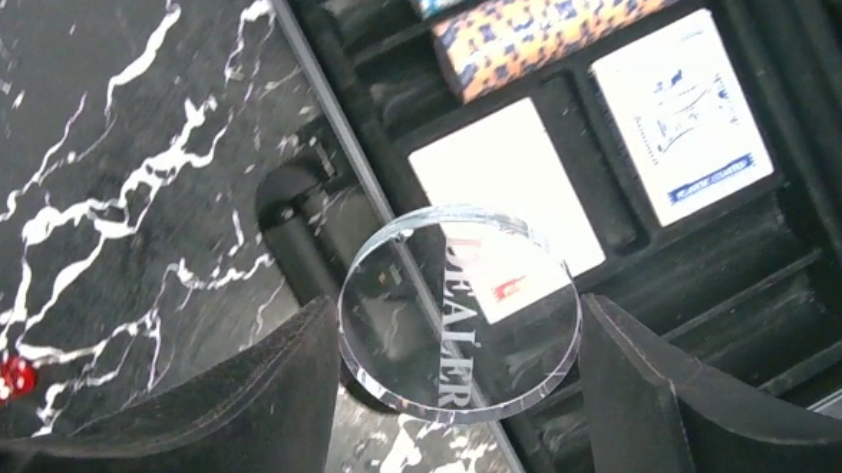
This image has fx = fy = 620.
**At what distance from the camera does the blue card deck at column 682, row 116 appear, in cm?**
31.4 cm

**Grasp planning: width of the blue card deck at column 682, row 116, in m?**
0.066 m

